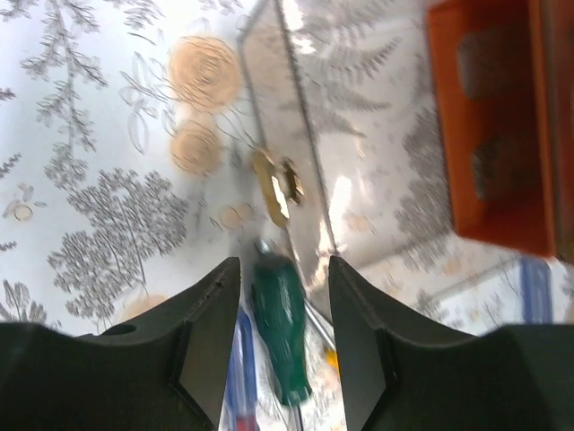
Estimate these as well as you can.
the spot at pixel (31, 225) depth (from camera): 173 millimeters
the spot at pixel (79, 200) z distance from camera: 179 millimeters
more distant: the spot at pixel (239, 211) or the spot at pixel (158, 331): The spot at pixel (239, 211)
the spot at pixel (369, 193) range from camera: 238 millimeters
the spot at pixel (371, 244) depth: 245 millimeters
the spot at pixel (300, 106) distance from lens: 213 millimeters
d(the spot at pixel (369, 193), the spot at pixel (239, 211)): 90 millimeters
